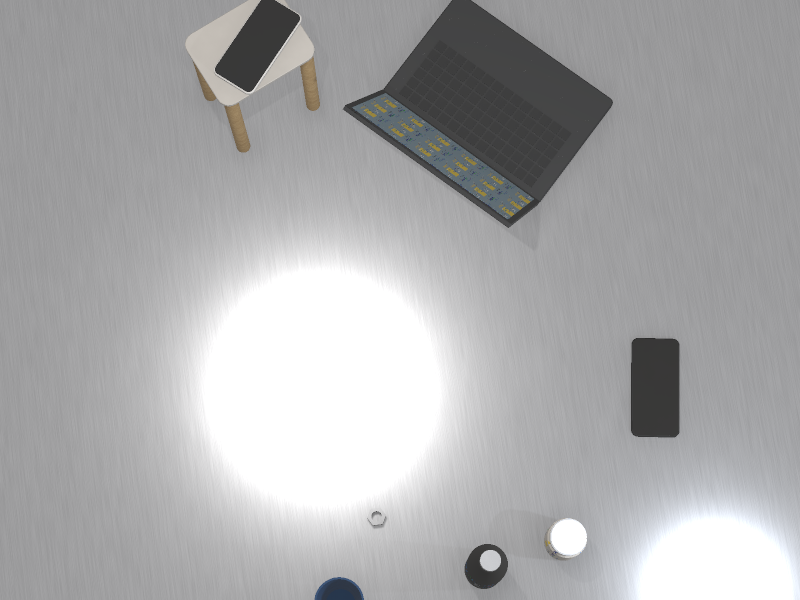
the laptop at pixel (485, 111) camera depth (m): 3.2
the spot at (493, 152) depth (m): 3.2
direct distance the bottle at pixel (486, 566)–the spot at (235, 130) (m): 0.8
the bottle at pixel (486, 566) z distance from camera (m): 2.9
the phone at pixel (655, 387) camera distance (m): 3.1
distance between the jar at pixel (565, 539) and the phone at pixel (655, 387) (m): 0.3
